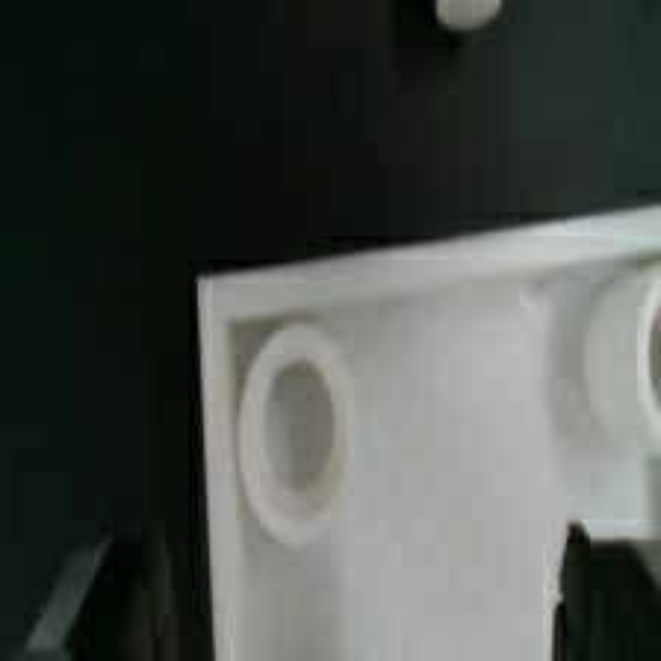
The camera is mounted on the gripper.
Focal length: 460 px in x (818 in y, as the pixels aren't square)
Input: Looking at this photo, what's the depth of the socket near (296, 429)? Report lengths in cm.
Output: About 15.4 centimeters.
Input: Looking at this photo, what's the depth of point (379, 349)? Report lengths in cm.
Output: About 15.8 centimeters.
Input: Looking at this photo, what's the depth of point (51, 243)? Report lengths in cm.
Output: About 15.1 centimeters.
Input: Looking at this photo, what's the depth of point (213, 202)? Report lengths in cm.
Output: About 15.5 centimeters.
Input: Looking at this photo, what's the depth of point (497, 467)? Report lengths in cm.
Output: About 15.8 centimeters.
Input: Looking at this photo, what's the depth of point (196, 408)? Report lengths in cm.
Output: About 15.3 centimeters.
